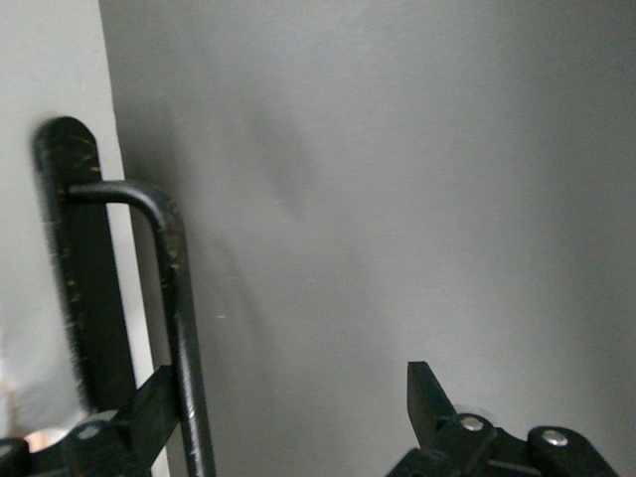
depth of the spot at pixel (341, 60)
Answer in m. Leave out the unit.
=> 0.260
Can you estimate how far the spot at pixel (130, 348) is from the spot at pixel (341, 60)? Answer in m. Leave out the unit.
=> 0.216
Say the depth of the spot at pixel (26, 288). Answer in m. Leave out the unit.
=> 0.124
